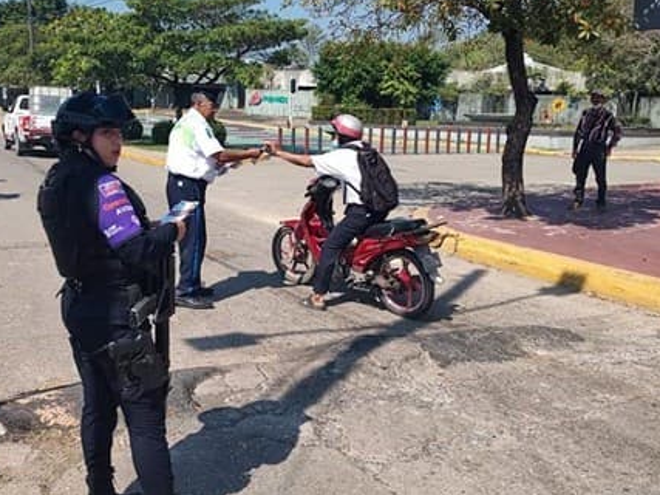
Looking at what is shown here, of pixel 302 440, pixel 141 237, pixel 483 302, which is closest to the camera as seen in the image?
pixel 141 237

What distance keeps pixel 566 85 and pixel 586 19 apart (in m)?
46.9

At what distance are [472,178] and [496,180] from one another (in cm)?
64

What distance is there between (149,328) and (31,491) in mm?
1185

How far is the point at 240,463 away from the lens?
384cm

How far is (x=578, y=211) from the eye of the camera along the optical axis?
1261cm

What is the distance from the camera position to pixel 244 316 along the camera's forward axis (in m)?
6.38

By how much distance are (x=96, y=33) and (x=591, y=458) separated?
22015mm

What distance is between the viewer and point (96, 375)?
119 inches

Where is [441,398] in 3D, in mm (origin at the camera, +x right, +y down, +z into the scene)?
(669, 908, 4824)

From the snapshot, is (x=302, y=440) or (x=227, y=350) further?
(x=227, y=350)

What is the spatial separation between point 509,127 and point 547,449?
8110 mm

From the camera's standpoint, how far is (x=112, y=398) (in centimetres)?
310

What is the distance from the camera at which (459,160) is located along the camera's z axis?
2432cm

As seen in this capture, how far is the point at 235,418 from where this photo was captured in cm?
435

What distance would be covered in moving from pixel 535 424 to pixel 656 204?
10.5 meters

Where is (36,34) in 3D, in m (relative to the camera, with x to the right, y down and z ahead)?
(-21.51, -15.56, 55.59)

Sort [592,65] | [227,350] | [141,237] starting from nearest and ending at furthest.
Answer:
[141,237], [227,350], [592,65]

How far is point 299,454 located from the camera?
398cm

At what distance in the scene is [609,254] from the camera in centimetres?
899

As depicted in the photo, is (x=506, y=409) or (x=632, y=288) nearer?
(x=506, y=409)

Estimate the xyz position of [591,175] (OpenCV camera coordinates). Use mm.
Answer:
(6302, -1749, 19264)

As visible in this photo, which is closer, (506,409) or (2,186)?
(506,409)
